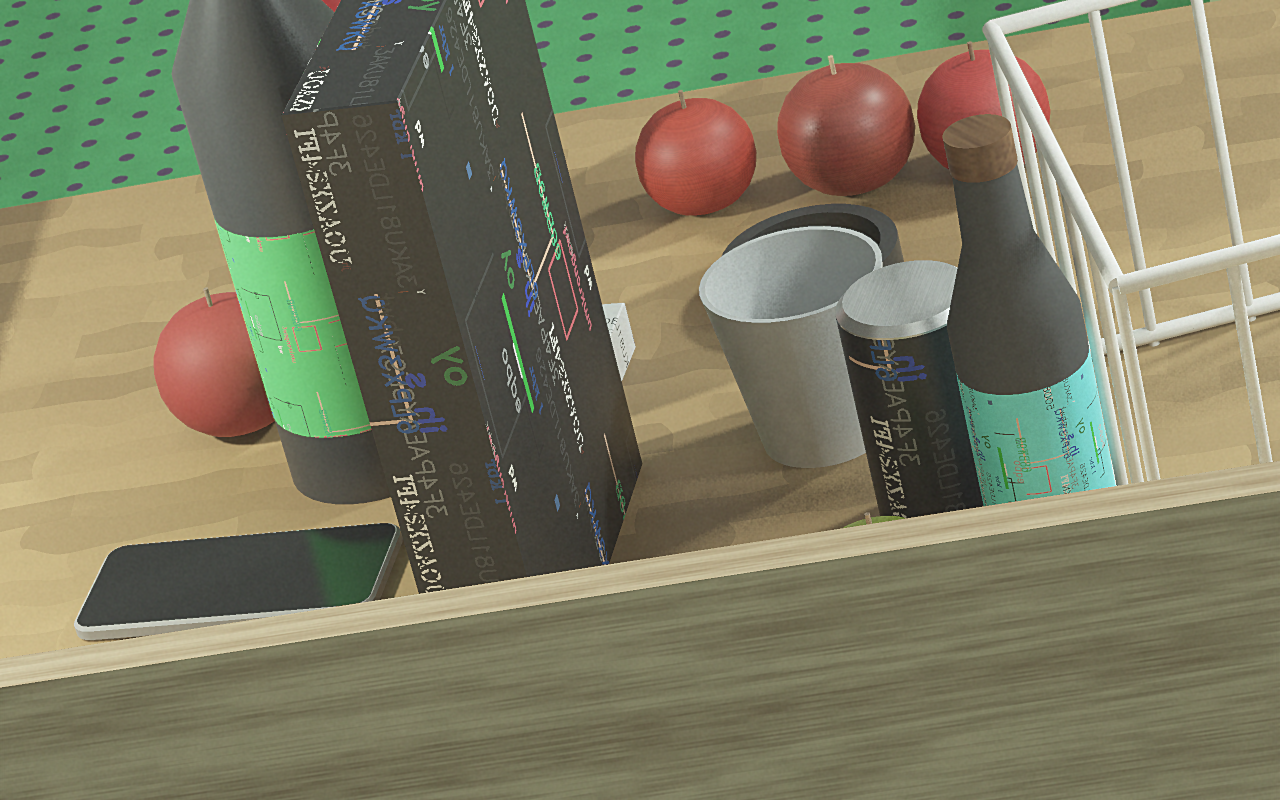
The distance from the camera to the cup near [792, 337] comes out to 2.13 m.
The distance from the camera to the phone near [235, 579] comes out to 2.19 m.
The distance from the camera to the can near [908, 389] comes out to 2.04 m.
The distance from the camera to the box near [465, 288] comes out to 1.96 m.
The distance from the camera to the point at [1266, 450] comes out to 1.93 m.
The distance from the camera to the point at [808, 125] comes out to 2.37 m.
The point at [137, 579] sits 2.21 m from the camera.
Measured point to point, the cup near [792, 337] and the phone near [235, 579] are 0.30 m apart.
